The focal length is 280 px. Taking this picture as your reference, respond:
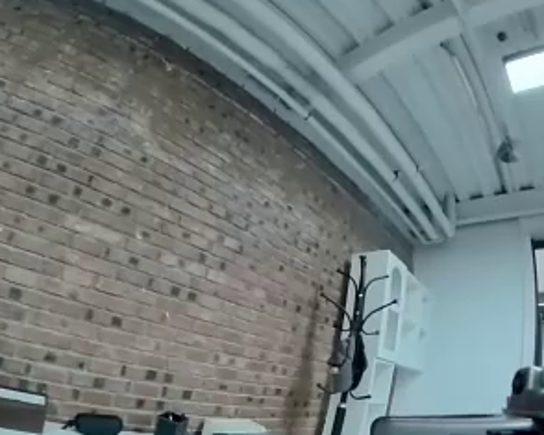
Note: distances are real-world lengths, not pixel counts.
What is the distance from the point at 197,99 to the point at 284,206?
2.383 feet

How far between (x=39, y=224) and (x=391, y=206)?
2.45 metres

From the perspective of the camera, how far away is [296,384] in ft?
4.56

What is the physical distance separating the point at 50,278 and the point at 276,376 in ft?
3.80

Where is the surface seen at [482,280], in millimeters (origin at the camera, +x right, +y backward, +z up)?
(1982, -2343, -467)

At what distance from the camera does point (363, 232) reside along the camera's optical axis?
2.23 meters

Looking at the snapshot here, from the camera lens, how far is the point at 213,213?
4.187 feet

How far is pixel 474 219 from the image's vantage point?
2.63 meters

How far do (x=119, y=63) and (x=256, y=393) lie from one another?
1.69m

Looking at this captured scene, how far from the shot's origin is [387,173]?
207.5cm

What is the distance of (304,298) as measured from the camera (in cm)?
157.4

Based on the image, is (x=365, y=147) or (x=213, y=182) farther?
(x=365, y=147)

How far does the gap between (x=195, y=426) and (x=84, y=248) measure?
34.14 inches

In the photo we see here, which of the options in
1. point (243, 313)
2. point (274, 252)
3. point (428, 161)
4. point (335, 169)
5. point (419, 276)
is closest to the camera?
point (243, 313)

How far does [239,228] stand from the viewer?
1364 mm

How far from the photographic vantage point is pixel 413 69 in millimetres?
1769

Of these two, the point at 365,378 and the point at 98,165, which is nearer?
the point at 98,165

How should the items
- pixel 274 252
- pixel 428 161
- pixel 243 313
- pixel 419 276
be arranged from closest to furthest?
1. pixel 243 313
2. pixel 274 252
3. pixel 428 161
4. pixel 419 276

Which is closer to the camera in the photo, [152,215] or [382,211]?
[152,215]

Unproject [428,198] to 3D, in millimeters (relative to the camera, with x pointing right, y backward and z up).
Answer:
(1253, -2225, 193)

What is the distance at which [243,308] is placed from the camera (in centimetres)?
126.2

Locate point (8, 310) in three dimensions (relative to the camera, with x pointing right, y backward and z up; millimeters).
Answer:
(-829, -618, -240)

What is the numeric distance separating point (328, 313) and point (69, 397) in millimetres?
1493
